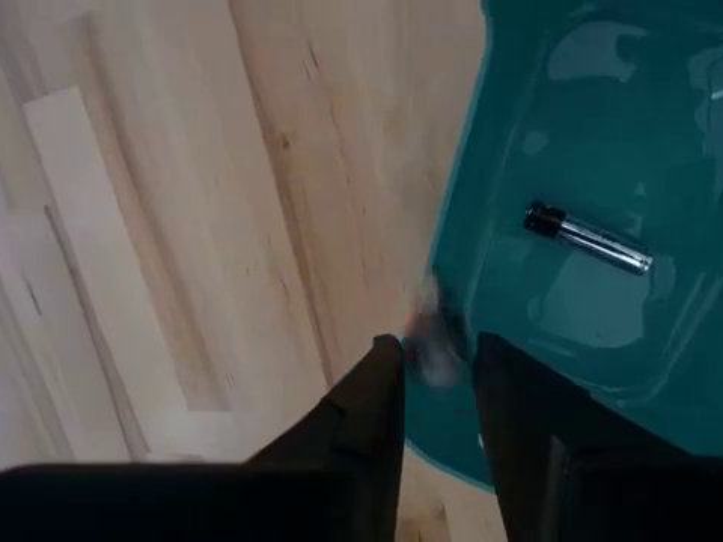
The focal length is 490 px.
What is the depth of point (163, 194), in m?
0.23
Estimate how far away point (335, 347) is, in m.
0.22
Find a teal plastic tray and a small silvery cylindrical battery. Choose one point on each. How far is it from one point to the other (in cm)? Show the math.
Teal plastic tray: pixel (663, 113), depth ≈ 15.1 cm
Small silvery cylindrical battery: pixel (550, 220), depth ≈ 16.5 cm
Offset across the image ≈ 4.4 cm
Depth offset = 16.5 - 15.1 = 1.4 cm
Distance = √(offset across the image² + depth offset²) = √(4.4² + 1.4²) = 4.6 cm
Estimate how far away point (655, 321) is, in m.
0.17
